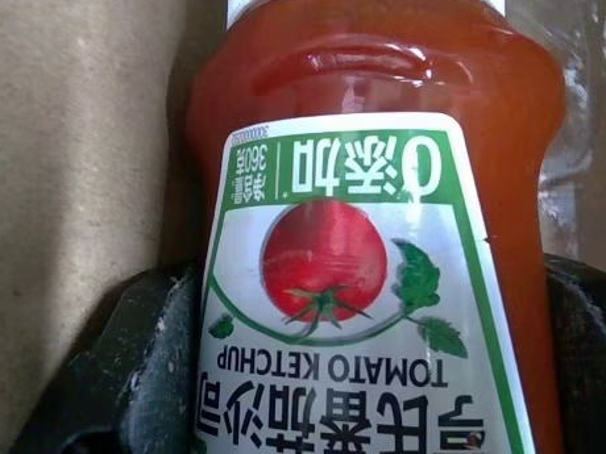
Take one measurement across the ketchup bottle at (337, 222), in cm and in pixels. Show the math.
Physical size ≈ 4.8 cm
Opposite edges: (211, 223), (538, 221)
Size in the image = √((538 - 211)² + (223 - 221)²) = 327 px
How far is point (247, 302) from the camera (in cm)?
7.2
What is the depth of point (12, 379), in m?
0.071
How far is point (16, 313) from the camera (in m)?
0.072
